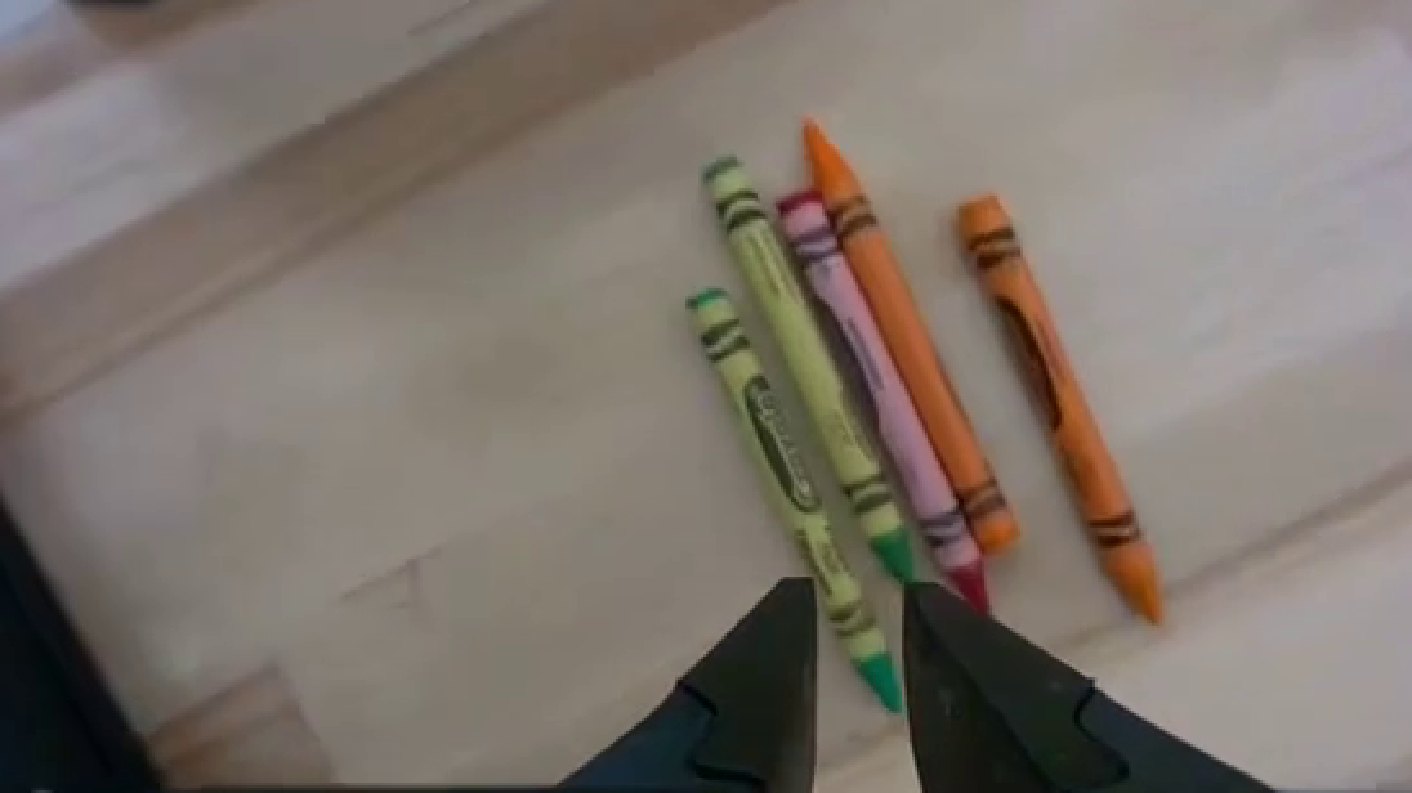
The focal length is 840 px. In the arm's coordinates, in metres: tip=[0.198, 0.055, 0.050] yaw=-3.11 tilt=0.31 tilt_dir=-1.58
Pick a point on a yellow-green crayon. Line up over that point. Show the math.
Yellow-green crayon: pixel (792, 490)
Where the gripper would land: (832, 554)
Error right in the image ≈ -0.008 m
Error up in the image ≈ 0.013 m
Image right, in the arm's axes = (cos(yaw), sin(yaw)) = (cos(-3.11), sin(-3.11)) = (-1.000, -0.032)
Image up, in the arm's axes = (-sin(yaw), cos(yaw)) = (0.032, -1.000)
Move = error right × image right + error up × image up = -0.008 × (-1.000, -0.032) + 0.013 × (0.032, -1.000) = (0.008, -0.013) m
Goal = tip + move = (0.198, 0.055) + (0.008, -0.013) = (0.206, 0.042) m
Distance to move = √(0.008² + (-0.013)²) = 0.015 m
Already lined up (within 0.02 m)? 0.015 < 0.02, so yes
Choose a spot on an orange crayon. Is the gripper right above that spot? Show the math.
Orange crayon: pixel (980, 222)
Where the gripper would land: (832, 554)
Error right in the image ≈ 0.029 m
Error up in the image ≈ 0.065 m
Image right, in the arm's axes = (cos(yaw), sin(yaw)) = (cos(-3.11), sin(-3.11)) = (-1.000, -0.032)
Image up, in the arm's axes = (-sin(yaw), cos(yaw)) = (0.032, -1.000)
Move = error right × image right + error up × image up = 0.029 × (-1.000, -0.032) + 0.065 × (0.032, -1.000) = (-0.027, -0.066) m
Goal = tip + move = (0.198, 0.055) + (-0.027, -0.066) = (0.171, -0.011) m
Distance to move = √((-0.027)² + (-0.066)²) = 0.071 m
Lined up (within 0.02 m)? 0.071 ≥ 0.02, so no
